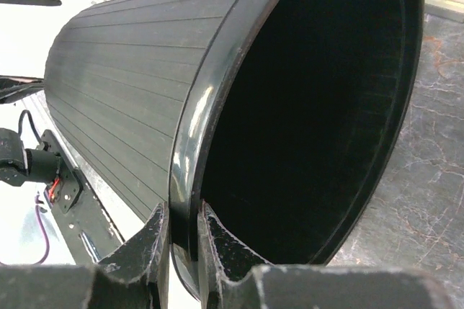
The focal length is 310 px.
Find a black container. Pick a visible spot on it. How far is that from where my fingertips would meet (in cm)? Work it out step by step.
Where the fingertips would meet: at (185, 209), depth: about 15.0 cm
Black container: at (244, 100), depth: about 25.3 cm
Forward = object depth - fingertip depth = 25.3 - 15.0 = 10.3 cm
Right of the fingertips: about 4.7 cm
Down from the fingertips: about -7.7 cm
Total distance = sqrt(forward^2 + right^2 + down^2) = sqrt(10.3^2 + 4.7^2 + (-7.7)^2) = 13.7 cm
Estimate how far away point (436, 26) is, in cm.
26.6
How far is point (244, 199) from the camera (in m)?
0.250
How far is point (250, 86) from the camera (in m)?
0.246
